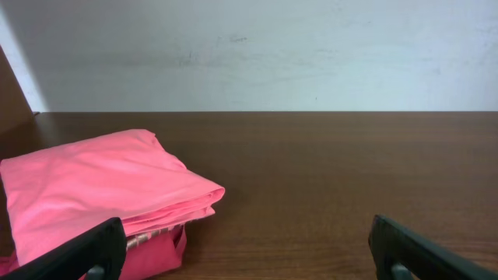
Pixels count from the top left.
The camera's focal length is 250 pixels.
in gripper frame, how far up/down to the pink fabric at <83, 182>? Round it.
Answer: 9 cm down
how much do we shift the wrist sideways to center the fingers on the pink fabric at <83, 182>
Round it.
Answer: 18 cm left
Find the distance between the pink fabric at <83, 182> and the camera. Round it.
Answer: about 27 cm
